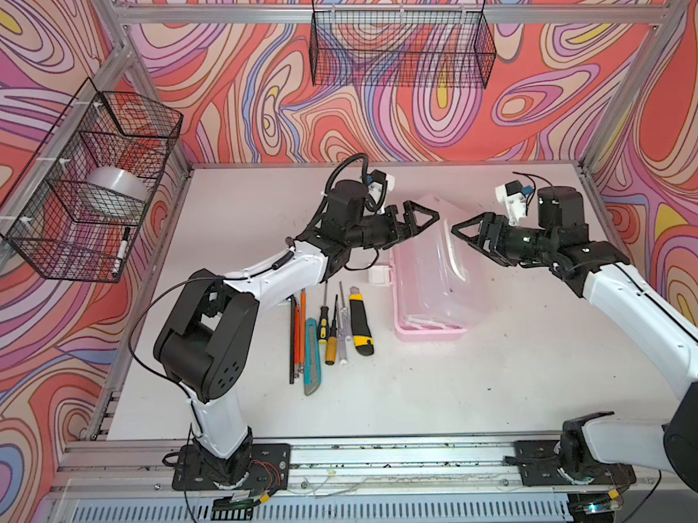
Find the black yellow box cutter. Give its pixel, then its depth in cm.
(364, 342), 88.7 cm
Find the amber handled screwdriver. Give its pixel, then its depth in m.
(331, 351), 0.866 m
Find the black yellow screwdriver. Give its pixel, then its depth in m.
(323, 326), 0.897 m
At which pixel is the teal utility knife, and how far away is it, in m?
(312, 375), 0.839 m
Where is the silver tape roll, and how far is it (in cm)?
(121, 179), 75.1 cm
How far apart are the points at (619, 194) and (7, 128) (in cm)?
132.8
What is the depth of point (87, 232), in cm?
76.2
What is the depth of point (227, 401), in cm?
56.9
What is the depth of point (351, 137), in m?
1.22
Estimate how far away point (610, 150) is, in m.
1.19
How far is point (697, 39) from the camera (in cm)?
86.8
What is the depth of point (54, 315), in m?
0.76
